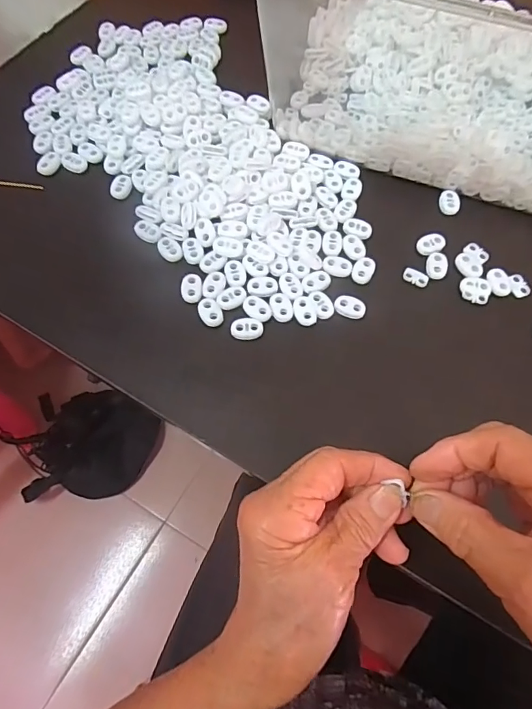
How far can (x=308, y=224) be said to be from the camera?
35.8 centimetres

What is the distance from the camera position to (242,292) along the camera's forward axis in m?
0.336

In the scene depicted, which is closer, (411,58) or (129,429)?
(411,58)

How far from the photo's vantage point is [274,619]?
0.636 feet

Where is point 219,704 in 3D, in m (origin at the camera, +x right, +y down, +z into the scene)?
(-0.021, 0.154, 0.202)

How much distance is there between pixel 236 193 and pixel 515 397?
252mm

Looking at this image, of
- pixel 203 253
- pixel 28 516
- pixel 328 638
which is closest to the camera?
pixel 328 638

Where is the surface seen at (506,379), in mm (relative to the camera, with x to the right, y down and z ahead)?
(169, 18, 322)

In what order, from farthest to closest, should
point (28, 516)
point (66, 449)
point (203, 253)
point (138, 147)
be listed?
point (28, 516) → point (66, 449) → point (138, 147) → point (203, 253)

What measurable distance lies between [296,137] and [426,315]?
0.186m

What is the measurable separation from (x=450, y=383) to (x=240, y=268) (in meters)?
0.173

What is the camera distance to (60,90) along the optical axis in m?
0.409

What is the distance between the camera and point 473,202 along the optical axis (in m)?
0.378

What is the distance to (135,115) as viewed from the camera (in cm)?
38.7

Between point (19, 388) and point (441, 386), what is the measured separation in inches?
38.38

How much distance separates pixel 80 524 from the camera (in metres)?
1.274

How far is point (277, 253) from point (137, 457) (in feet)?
2.620

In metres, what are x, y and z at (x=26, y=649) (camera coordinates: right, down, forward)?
(-0.903, 1.111, 1.730)

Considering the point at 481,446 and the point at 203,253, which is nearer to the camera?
the point at 481,446

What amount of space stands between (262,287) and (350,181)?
0.125 m

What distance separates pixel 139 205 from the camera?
362 mm

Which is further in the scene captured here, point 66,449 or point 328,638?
point 66,449

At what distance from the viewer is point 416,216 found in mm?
369
